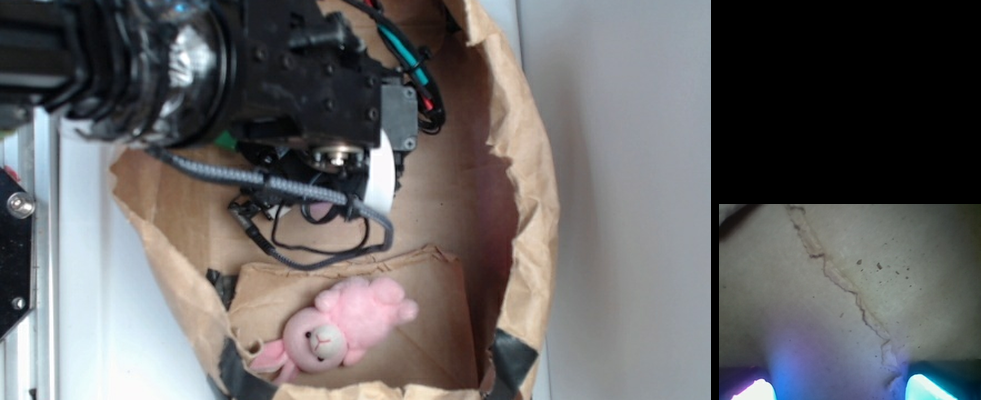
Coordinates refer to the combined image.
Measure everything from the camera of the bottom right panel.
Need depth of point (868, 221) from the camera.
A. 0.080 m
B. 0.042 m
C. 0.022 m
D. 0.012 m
A
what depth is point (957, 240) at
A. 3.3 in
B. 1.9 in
A
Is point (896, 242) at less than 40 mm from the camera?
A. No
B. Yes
A
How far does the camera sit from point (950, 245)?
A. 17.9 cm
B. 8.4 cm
B
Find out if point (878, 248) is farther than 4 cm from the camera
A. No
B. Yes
B
